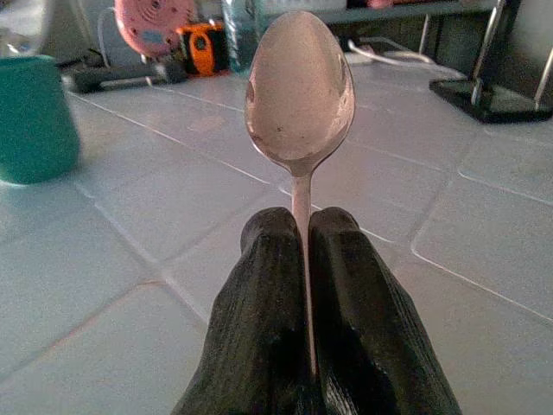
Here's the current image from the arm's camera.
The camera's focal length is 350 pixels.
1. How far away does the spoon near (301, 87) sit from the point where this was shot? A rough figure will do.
It's about 5 in away.
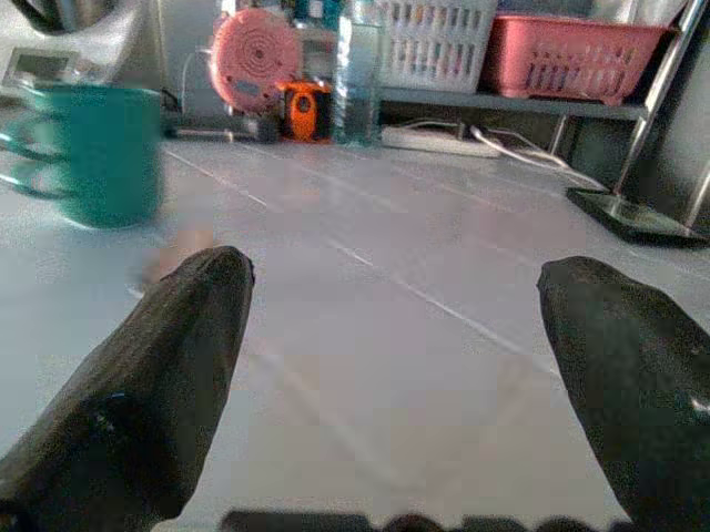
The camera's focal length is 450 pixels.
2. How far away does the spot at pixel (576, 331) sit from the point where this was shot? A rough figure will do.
It's about 3 in away.
